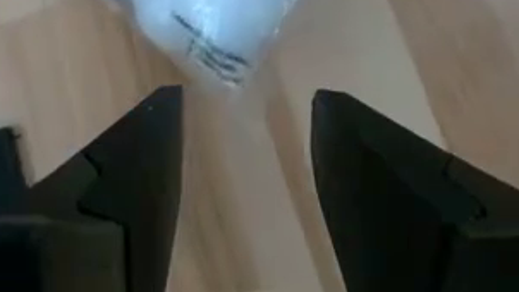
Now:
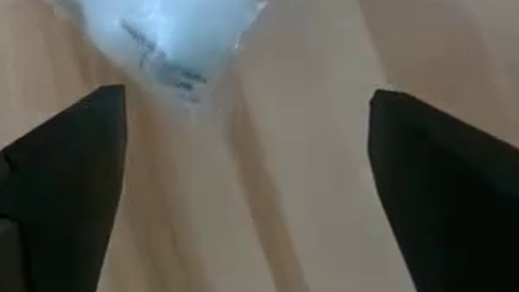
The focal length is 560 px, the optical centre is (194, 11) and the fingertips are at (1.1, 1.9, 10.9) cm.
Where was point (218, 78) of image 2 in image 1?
[259, 60]
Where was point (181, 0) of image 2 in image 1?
out of view
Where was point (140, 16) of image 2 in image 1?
[187, 7]
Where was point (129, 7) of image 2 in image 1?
[177, 0]
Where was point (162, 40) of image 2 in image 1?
[207, 27]
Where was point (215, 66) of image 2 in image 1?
[256, 49]
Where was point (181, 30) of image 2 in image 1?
[225, 18]
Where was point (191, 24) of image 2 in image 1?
[234, 13]
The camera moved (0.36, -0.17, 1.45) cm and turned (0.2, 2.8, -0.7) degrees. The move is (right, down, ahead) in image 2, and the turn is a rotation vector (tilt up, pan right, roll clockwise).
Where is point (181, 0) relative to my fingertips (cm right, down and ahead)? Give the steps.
In image 1: out of view, so can't triangulate
Depth by eye ≈ 11.7 cm
Right of the camera = (x - centre x) * depth / focal length = (181 - 194) * 11.7 / 560 = -0.3 cm
Down from the camera = (y - centre y) * depth / focal length = (0 - 11) * 11.7 / 560 = -0.2 cm
From the fingertips = (right, down, depth) - fingertips = (-0.3, -0.2, 11.7) - (1.1, 1.9, 10.9) = (-1.4, -2.1, 0.8) cm
Between the fingers? maybe
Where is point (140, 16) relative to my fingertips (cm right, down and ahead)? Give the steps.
In image 1: (187, 7)
Lens distortion: small
With the camera's turn undone = (187, 7) rotated by (-0.2, -2.8, 0.7) degrees = (160, 9)
Disparity in x = 160 - 140 = 20 px
Pixels from centre = 160 - 194 = -34 px
Depth = (focal length * move right - pixels from centre * move ahead) / disparity = (560 * 0.36 - (-34) * 1.45) / 20 = (201.6 - (-49.3)) / 20 = 250.9 / 20 = 12.5 cm
Right of the camera = (x - centre x) * depth / focal length = (140 - 194) * 12.5 / 560 = -1.2 cm
Down from the camera = (y - centre y) * depth / focal length = (16 - 11) * 12.5 / 560 = 0.1 cm
From the fingertips = (right, down, depth) - fingertips = (-1.2, 0.1, 12.5) - (1.1, 1.9, 10.9) = (-2.3, -1.8, 1.6) cm
Between the fingers? no
